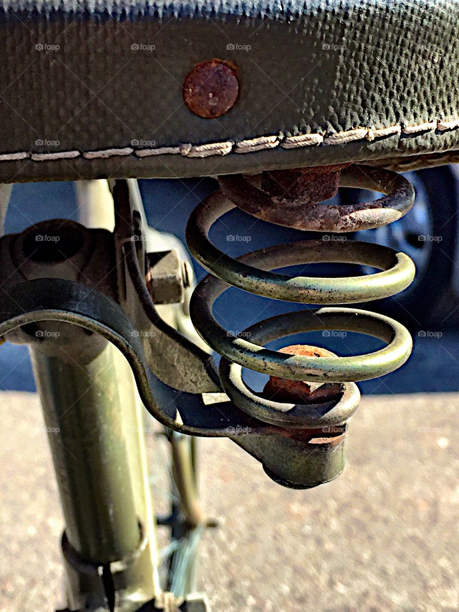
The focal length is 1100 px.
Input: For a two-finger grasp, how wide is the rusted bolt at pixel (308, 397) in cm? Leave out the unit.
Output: 2.0
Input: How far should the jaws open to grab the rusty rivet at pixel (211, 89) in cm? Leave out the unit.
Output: 1.2
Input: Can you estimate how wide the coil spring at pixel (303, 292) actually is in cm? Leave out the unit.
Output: 6.4
